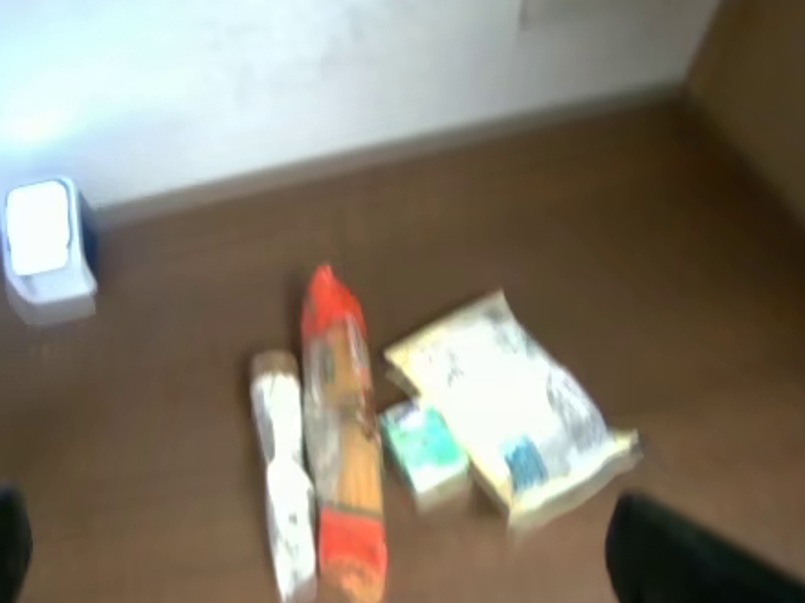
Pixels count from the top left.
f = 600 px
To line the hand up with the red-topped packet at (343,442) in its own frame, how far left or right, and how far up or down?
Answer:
It's 0.8 inches right and 9.7 inches down.
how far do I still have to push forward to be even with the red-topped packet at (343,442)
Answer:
13.2 inches forward.
